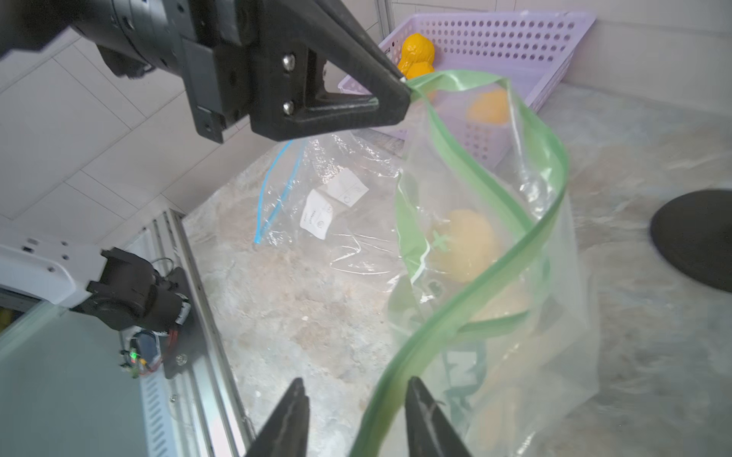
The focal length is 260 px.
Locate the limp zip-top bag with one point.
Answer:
(514, 356)

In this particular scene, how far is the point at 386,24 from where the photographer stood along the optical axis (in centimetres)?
69.6

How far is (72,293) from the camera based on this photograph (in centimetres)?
31.5

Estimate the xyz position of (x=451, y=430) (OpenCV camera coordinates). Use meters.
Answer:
(0.025, 0.045, 0.066)

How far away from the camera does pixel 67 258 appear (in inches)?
12.64

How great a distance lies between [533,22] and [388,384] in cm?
60.2

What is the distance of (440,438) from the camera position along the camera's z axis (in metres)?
0.063

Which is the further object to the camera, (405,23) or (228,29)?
(405,23)

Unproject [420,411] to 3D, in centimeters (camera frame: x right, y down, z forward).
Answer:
(1.9, 4.5, 7.2)

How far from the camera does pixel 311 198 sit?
51.2 centimetres

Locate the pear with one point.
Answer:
(465, 243)

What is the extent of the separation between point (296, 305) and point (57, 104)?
21.92 inches

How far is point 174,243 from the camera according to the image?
57.1 centimetres

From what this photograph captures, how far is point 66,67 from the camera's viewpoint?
44.8cm

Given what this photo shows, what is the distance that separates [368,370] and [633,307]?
29.7cm

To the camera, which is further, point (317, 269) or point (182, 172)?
point (182, 172)

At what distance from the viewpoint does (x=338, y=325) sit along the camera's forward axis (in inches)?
14.38

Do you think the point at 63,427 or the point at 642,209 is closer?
the point at 642,209

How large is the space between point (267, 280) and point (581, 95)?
0.607 meters
